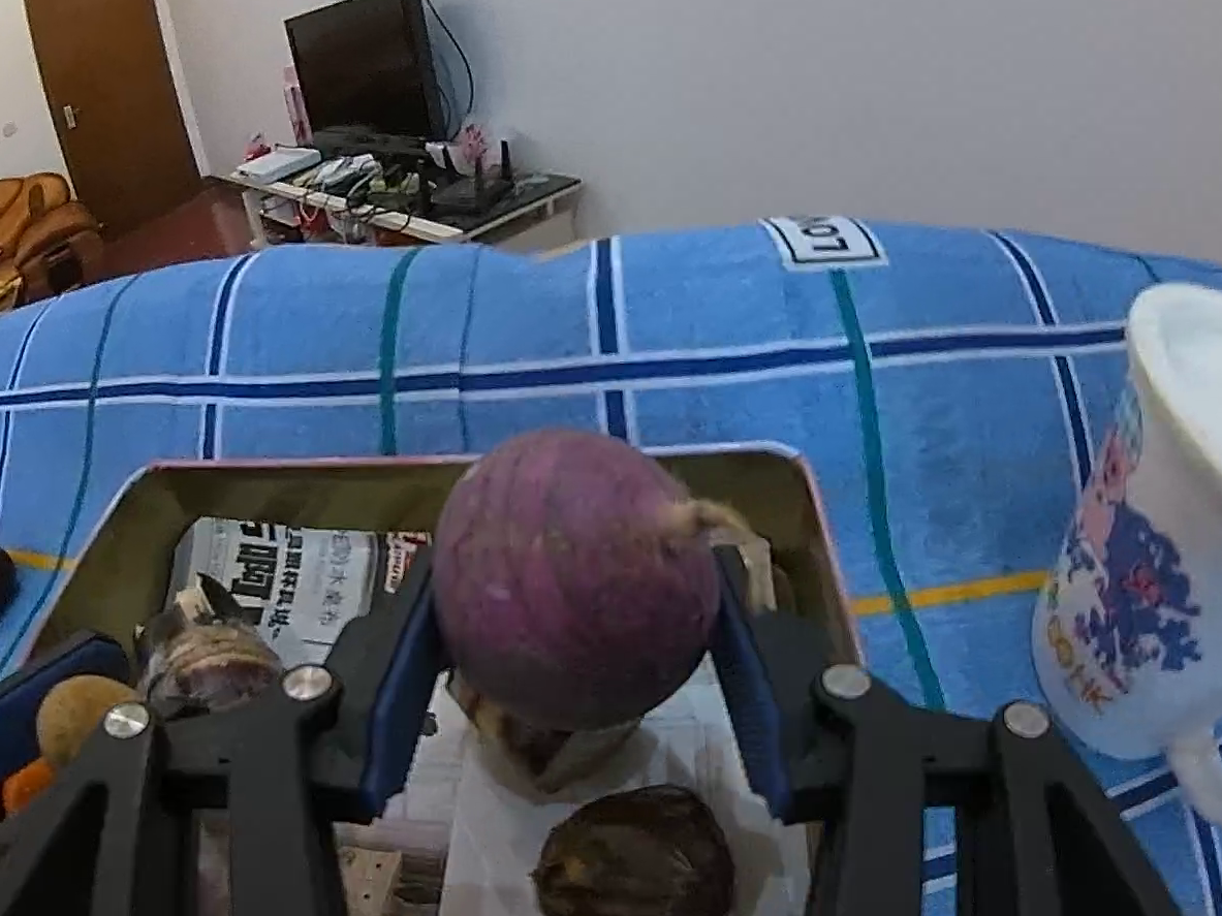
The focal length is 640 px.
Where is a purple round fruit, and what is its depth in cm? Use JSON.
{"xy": [576, 595], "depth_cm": 8.3}
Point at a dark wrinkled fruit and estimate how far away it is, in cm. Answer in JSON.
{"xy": [638, 874], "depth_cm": 9.2}
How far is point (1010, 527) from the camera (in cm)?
16.1
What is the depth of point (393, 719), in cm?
7.4
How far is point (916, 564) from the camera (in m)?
0.16
